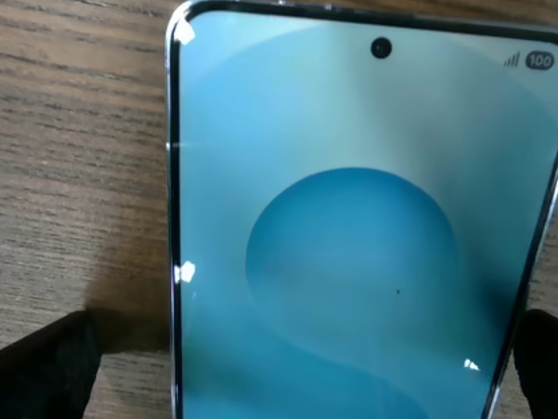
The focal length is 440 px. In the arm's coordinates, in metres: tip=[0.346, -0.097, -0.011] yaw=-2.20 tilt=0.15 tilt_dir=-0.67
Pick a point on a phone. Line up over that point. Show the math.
Phone: pixel (332, 386)
Where the gripper would land: (308, 332)
Offset right in the picture: about 0.005 m
Offset up in the picture: about -0.011 m
Picture right, in the arm's axes = (cos(yaw), sin(yaw)) = (cos(-2.20), sin(-2.20)) = (-0.589, -0.808)
Picture up, in the arm's axes = (-sin(yaw), cos(yaw)) = (0.808, -0.589)
Move = offset right * picture right + offset up * picture up = 0.005 * (-0.589, -0.808) + (-0.011) * (0.808, -0.589) = (-0.012, 0.002) m
Target = tip + move = (0.346, -0.097) + (-0.012, 0.002) = (0.334, -0.095) m
Distance to move = sqrt((-0.012)^2 + 0.002^2) = 0.012 m
Lined up before the move (within 0.02 m)? 0.012 < 0.02, so yes
